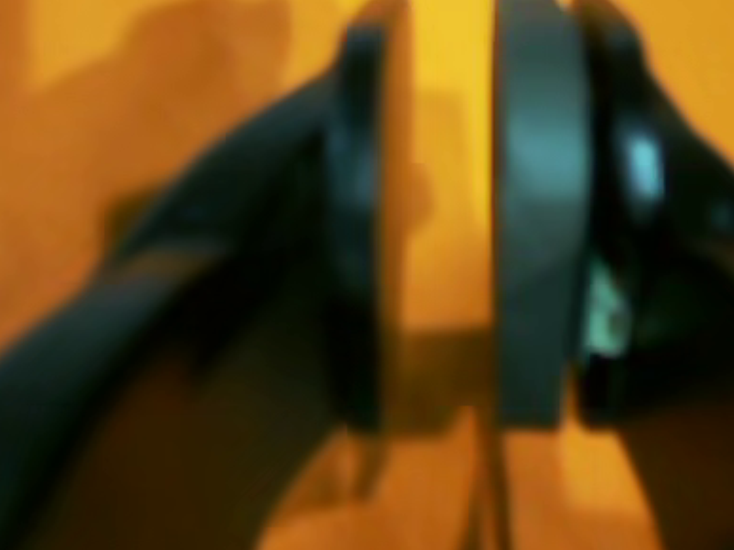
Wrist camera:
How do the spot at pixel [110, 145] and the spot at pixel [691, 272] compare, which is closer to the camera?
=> the spot at pixel [691, 272]
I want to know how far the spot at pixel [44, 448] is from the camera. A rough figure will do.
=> 0.07 m
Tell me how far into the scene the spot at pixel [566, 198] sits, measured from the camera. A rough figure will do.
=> 0.09 m
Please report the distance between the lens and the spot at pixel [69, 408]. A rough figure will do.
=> 0.07 m
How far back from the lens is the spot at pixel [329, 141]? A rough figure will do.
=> 0.09 m
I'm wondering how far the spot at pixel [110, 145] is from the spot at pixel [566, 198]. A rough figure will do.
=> 0.11 m
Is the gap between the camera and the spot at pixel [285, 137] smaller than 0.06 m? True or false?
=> false
